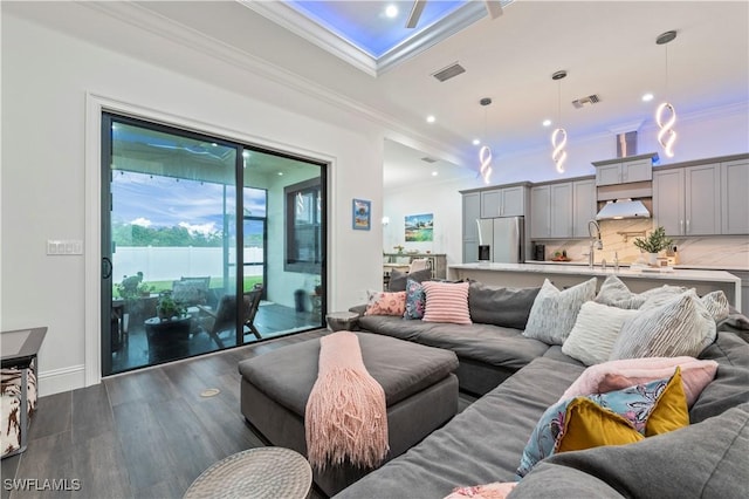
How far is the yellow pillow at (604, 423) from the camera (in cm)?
70.8
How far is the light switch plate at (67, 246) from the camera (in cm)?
246.3
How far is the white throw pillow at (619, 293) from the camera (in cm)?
221.7
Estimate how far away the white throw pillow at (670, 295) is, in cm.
190.5
